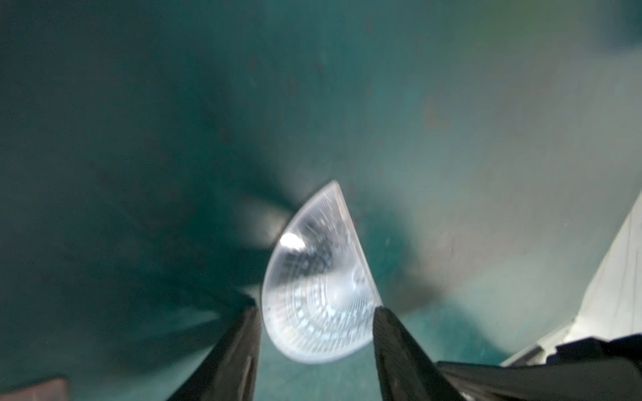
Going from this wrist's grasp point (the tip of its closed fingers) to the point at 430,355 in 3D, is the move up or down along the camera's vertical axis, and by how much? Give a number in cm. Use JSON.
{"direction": "down", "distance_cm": 7.2}

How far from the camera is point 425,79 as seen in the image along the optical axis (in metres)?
0.115

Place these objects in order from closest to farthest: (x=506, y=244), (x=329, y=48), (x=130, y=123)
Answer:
(x=130, y=123), (x=329, y=48), (x=506, y=244)

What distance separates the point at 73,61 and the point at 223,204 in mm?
55

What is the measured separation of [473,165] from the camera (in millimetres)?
149

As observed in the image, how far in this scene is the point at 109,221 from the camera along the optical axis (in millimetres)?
74

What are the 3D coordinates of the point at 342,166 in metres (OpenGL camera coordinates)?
(0.012, 0.013, -0.106)

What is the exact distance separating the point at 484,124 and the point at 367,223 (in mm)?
100

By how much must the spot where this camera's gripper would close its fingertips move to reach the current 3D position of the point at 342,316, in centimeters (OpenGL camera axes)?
(1.4, -1.4, -3.2)

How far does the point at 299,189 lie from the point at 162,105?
0.183ft

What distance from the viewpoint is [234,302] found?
99mm

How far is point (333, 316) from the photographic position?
124 mm

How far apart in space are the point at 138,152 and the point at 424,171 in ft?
0.435

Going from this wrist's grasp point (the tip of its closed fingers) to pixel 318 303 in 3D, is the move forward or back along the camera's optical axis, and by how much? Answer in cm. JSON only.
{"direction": "forward", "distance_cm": 2.3}

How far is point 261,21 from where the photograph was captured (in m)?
0.077

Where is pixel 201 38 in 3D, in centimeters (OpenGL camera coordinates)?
(-3.7, 4.7, -7.2)

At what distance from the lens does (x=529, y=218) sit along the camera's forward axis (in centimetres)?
20.0

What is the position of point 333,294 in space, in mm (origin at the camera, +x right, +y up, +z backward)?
(9, -50, -121)

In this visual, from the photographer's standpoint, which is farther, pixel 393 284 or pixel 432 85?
pixel 393 284

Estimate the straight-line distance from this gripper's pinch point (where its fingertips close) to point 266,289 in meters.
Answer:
0.027

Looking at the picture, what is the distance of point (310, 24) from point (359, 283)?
0.118 metres

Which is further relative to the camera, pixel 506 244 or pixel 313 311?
pixel 506 244

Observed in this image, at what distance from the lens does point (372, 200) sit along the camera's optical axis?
0.119 m

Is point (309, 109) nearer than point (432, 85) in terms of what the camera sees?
Yes

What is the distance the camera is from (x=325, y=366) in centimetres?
13.2

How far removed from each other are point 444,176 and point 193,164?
0.444ft

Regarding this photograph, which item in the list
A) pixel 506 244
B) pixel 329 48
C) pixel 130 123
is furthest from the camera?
pixel 506 244
